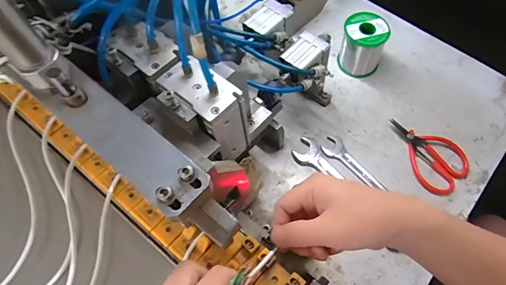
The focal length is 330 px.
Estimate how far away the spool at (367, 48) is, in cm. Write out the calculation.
Opposite edges: (373, 12), (348, 75)
True size ~ 10.8 cm
Apparent size = sqrt((373 - 348)**2 + (75 - 12)**2) = 68 px
Depth = focal length * true size / apparent size = 330 * 10.8 / 68 = 52.4 cm
